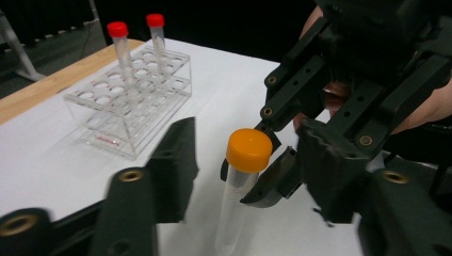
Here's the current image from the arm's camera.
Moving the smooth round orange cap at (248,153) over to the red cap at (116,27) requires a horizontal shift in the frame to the left.
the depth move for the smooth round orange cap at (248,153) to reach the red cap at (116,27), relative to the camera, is farther
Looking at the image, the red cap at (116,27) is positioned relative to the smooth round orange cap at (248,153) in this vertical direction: up.
